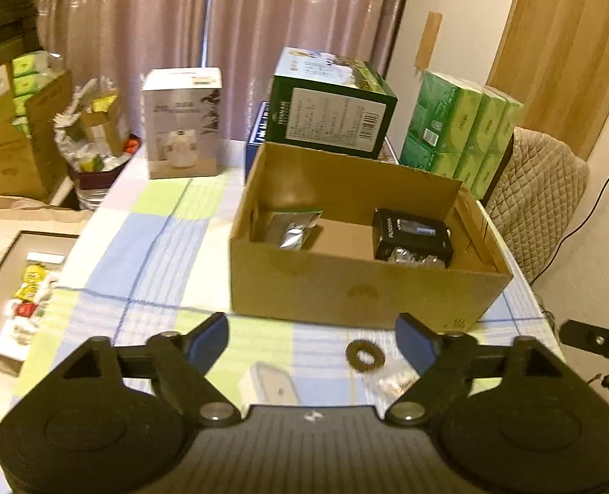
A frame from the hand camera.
Input: Depth to the quilted chair at (539,207), please. Measure in centimetres. Tell me briefly.
Output: Approximately 79 cm.
Input: I'd like to know the distance between point (177,236) and the open cardboard box at (356,285). Measure in centimetres. Tell me briefly.
Output: Approximately 29 cm.
Input: Tell me the distance between the dark green carton at (330,103) and the green tissue pack at (460,137). Measure in centimetres. Tell me briefly.
Output: 26 cm or so.
